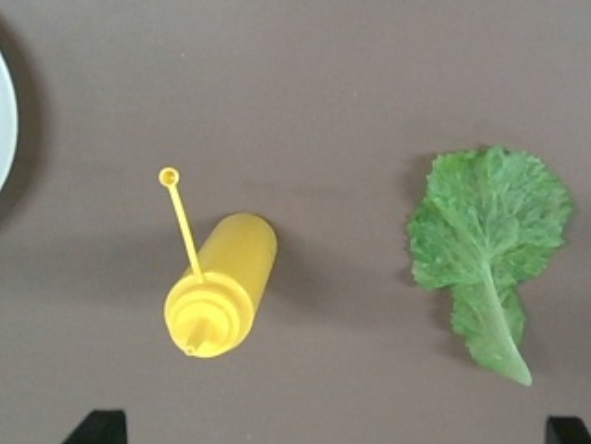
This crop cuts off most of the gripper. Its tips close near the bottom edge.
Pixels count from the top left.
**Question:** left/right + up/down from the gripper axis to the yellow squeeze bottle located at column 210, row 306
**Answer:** 3.1 inches to the left; 1.3 inches down

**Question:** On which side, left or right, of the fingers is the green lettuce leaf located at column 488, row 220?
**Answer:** Right

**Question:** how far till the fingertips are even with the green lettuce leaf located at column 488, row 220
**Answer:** 13.5 inches

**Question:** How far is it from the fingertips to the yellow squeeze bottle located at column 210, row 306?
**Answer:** 8.7 inches

